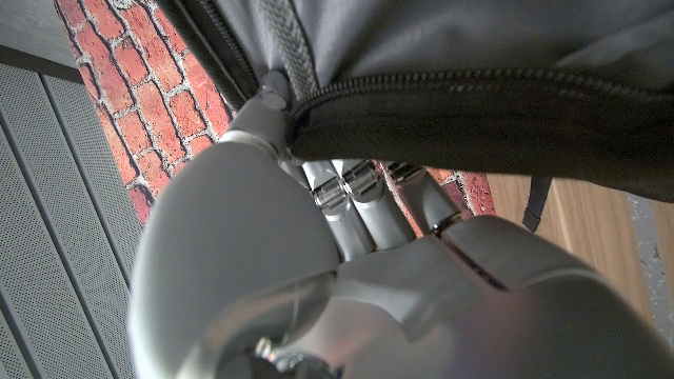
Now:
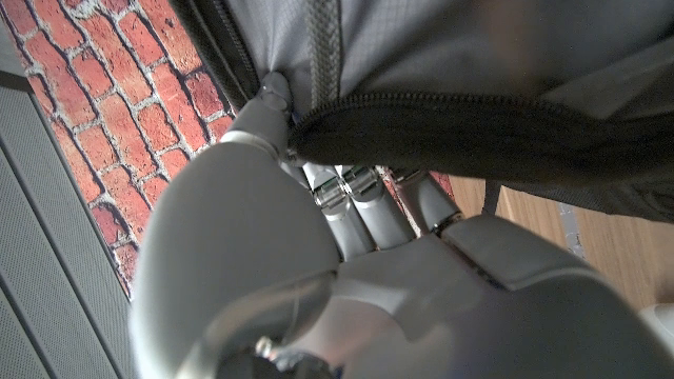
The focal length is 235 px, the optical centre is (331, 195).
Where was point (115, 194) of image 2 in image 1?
[148, 177]
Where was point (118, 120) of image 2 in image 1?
[152, 107]
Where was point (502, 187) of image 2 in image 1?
[553, 184]
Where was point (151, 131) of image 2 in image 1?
[181, 117]
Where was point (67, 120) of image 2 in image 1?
[110, 106]
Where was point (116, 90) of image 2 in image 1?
[151, 77]
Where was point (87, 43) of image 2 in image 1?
[127, 33]
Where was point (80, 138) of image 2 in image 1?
[119, 123]
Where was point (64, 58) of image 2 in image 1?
[108, 48]
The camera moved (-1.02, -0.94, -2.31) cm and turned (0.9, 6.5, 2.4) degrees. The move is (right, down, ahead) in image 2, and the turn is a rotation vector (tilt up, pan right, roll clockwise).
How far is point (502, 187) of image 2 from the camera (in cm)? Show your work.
In image 1: (553, 184)
Lens distortion: small
With the camera's turn undone = (553, 184) rotated by (-0.9, -6.5, -2.4) degrees = (507, 181)
Parallax in y = 181 - 187 = -6 px, too small to triangulate
Depth by eye ≈ 38.6 cm
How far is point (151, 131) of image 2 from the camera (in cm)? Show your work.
In image 1: (181, 117)
Lens distortion: small
With the camera's turn undone = (181, 117) rotated by (-0.9, -6.5, -2.4) degrees = (138, 122)
Parallax in x = 138 - 151 = -13 px
Pixels from centre = 138 - 331 = -193 px
Depth = (focal length * move right - pixels from centre * move ahead) / parallax = (235 * (-1.02) - (-193) * (-2.31)) / (-13) = (-239.7 - 445.83) / (-13) = -685.53 / (-13) = 52.7 cm
